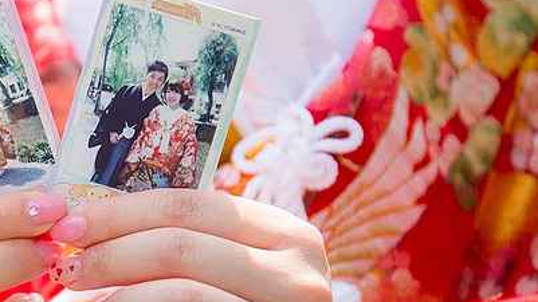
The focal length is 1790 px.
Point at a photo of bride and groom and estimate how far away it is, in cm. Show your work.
Pixel: (150, 98)
Edge pixels: (110, 187), (193, 7)
Size in pixels = √((193 - 110)² + (187 - 7)²) = 198 px
Actual size ≈ 7.3 cm
Depth = focal length · actual size / size in pixels = 1790 · 7.3 / 198 = 66.0 cm
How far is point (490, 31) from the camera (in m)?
0.739
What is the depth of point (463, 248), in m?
0.731
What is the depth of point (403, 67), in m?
0.726
